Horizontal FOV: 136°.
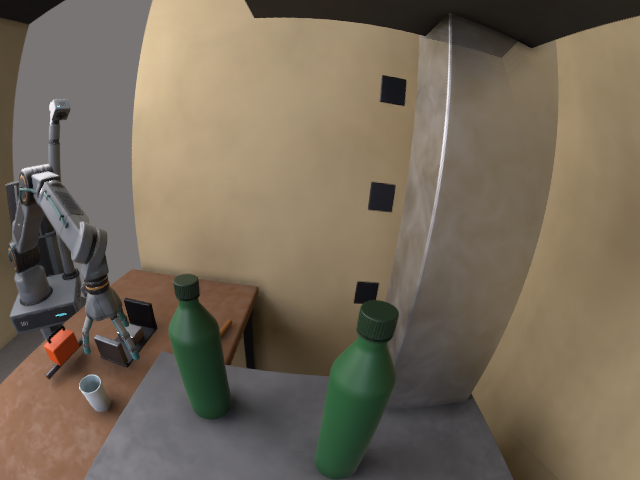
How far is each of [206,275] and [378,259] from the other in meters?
0.670

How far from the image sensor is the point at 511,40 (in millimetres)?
225

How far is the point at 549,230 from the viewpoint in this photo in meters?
0.620

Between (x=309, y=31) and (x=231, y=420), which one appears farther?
(x=309, y=31)

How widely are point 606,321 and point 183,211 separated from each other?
53.63 inches

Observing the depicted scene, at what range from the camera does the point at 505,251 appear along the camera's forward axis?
0.321 meters

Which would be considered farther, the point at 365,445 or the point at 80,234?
the point at 80,234

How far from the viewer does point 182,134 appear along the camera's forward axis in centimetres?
82.3

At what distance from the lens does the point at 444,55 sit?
25.4 cm

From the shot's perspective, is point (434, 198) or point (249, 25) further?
point (249, 25)

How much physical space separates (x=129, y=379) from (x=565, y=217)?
123.7 cm

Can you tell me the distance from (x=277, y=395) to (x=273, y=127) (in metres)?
0.767

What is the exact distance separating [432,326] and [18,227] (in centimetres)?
111.0

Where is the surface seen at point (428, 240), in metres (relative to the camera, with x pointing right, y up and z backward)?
(0.135, -0.001, -0.317)

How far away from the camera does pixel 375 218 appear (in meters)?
0.924

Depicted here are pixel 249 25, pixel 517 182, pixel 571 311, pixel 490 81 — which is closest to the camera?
pixel 490 81

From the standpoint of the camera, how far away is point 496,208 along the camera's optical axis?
11.87 inches

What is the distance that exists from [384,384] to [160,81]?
1.106m

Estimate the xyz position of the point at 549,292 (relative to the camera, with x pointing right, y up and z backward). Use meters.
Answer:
(0.695, -0.159, -0.596)

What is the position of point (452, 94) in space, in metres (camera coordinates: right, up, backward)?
(0.156, 0.171, -0.258)

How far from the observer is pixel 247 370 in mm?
492

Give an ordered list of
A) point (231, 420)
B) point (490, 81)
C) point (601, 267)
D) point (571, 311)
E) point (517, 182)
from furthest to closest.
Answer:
point (571, 311) > point (601, 267) > point (231, 420) > point (517, 182) > point (490, 81)

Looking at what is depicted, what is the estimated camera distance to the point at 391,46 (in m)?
0.727
